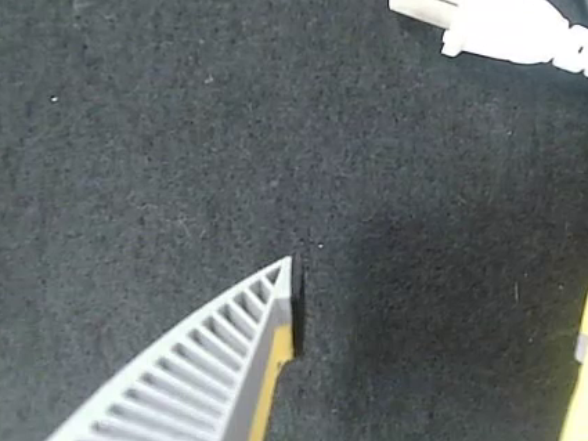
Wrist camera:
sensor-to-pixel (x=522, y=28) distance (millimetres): 131
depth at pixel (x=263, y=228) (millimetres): 152
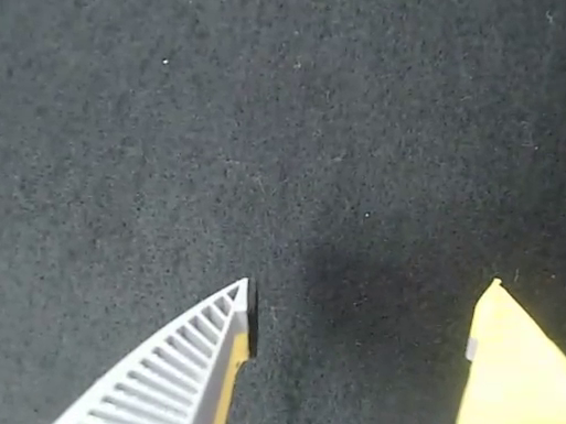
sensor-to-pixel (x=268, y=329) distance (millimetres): 150
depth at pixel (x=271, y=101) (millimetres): 149
